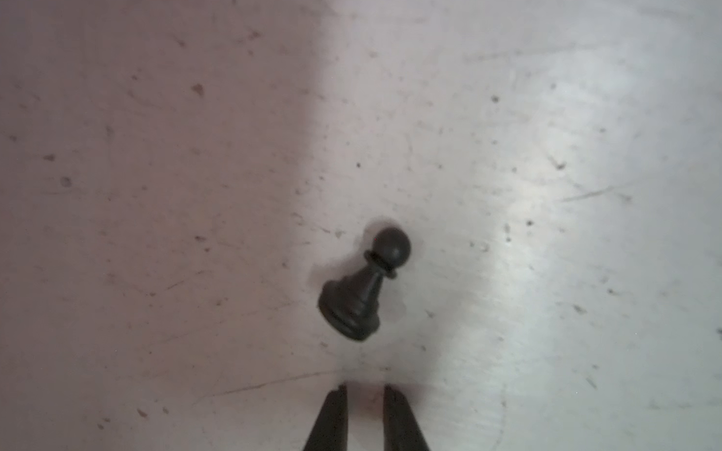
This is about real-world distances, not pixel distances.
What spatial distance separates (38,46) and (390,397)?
114mm

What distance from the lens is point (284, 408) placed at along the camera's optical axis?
0.101 m

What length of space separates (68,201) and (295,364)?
0.072 metres

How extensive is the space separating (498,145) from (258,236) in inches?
2.31

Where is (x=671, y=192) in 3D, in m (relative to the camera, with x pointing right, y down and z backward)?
(0.064, -0.006, -0.067)

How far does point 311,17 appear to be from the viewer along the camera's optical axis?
2.50 inches

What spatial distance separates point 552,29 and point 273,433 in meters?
0.124

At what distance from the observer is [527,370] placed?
8.6 cm

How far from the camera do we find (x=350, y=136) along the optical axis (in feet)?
0.231

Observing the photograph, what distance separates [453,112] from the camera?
0.067m

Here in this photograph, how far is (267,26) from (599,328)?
0.325 ft

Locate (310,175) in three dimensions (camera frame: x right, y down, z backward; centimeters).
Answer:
(-1.2, -1.1, -7.5)

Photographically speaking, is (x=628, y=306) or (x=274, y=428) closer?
(x=628, y=306)

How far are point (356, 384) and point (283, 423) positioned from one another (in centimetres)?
3.0

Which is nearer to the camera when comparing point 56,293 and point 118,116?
point 118,116

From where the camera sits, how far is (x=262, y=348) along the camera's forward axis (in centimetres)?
9.4

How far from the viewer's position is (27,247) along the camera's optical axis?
9.1 cm

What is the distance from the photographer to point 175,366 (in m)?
0.101

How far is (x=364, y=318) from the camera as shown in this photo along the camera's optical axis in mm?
78

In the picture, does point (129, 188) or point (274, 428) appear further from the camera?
point (274, 428)

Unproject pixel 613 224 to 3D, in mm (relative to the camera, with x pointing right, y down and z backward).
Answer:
(55, 0, -71)
